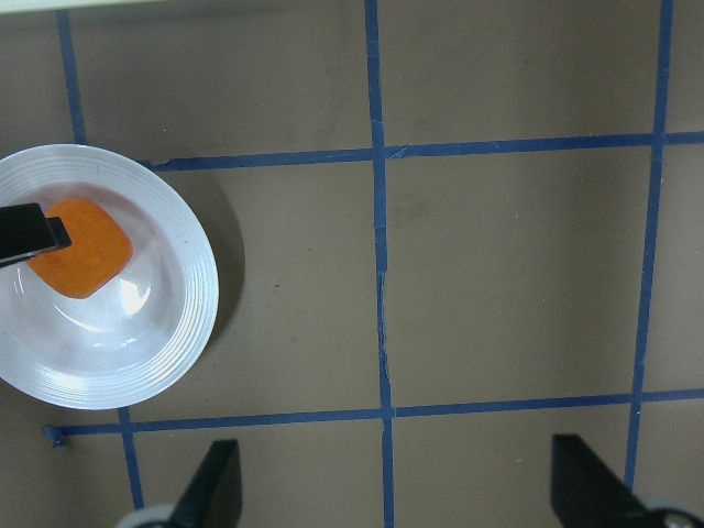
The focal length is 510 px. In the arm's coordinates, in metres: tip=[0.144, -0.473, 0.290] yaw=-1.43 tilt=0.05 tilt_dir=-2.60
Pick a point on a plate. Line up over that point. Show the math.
Plate: at (103, 351)
Where the gripper would land: (361, 276)
Offset right in the picture: about -0.228 m
Offset up in the picture: about -0.061 m
Picture right, in the arm's axes = (cos(yaw), sin(yaw)) = (cos(-1.43), sin(-1.43)) = (0.140, -0.990)
Picture up, in the arm's axes = (-sin(yaw), cos(yaw)) = (0.990, 0.140)
Move = offset right * picture right + offset up * picture up = -0.228 * (0.140, -0.990) + (-0.061) * (0.990, 0.140) = (-0.092, 0.217) m
Goal = tip + move = (0.144, -0.473) + (-0.092, 0.217) = (0.052, -0.256) m
Distance to move = sqrt((-0.092)^2 + 0.217^2) = 0.236 m
Lined up before moving (within 0.02 m)? 0.236 >= 0.02, so no
